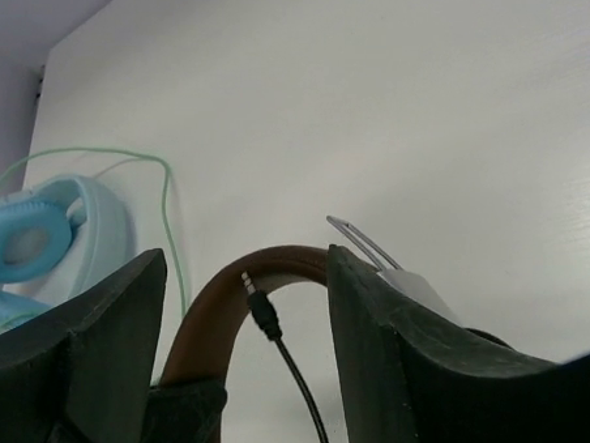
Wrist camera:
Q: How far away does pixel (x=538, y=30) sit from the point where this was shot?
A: 32.3 centimeters
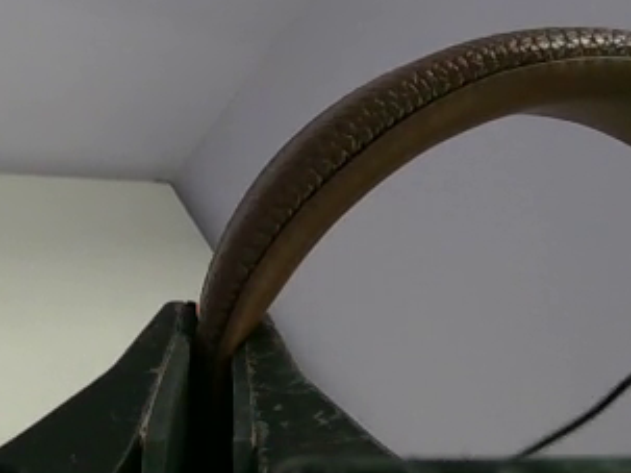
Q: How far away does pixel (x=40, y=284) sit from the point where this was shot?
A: 78.3 centimeters
